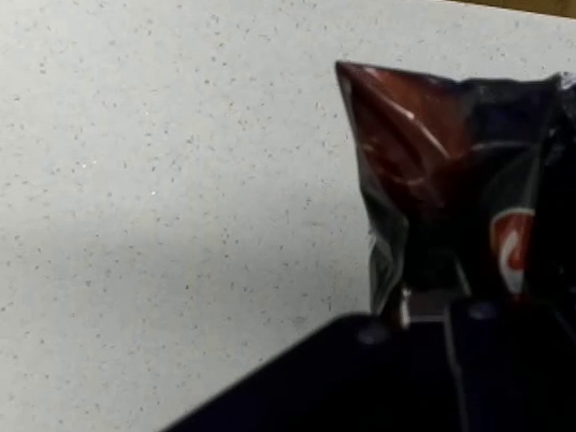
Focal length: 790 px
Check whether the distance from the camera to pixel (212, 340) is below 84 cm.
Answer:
Yes.
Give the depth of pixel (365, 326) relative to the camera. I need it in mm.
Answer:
121 mm or so.
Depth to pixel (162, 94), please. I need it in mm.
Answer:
About 513 mm.
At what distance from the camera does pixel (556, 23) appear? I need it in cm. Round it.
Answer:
Somewhere near 52 cm.
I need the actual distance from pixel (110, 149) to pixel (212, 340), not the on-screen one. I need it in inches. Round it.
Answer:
6 in
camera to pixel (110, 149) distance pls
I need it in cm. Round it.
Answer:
Roughly 52 cm.
